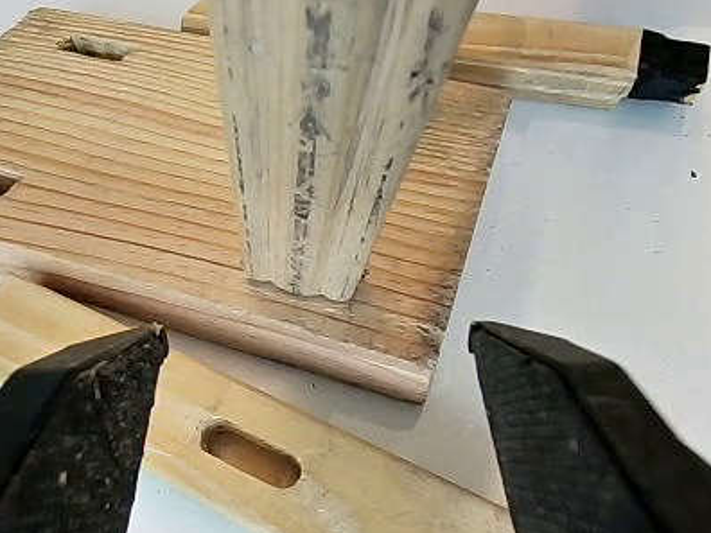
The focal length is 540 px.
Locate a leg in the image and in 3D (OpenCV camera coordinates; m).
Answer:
[329,52], at (-0.004, -0.034, 0.091)

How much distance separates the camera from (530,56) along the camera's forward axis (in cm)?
25.1

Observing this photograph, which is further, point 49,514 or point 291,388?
point 291,388

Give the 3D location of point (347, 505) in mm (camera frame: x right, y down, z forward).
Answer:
(-2, 62, 137)

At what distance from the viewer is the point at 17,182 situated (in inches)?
7.47

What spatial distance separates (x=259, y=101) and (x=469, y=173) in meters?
0.115

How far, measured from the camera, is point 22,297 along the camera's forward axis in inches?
6.57

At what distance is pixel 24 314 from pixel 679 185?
0.255 metres

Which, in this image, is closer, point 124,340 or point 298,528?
point 124,340

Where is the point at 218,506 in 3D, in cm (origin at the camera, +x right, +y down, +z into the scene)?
(-3.6, 6.3, 13.5)

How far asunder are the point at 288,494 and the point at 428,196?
0.360 feet

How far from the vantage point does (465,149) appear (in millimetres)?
211

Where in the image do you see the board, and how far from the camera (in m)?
[124,144], 0.201 m

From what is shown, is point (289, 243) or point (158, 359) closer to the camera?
point (158, 359)

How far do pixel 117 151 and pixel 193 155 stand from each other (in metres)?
0.029

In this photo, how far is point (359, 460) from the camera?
0.471 ft

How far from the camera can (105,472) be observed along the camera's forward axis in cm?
7.1

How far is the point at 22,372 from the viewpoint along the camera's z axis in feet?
0.220

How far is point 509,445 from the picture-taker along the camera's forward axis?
8.6 cm
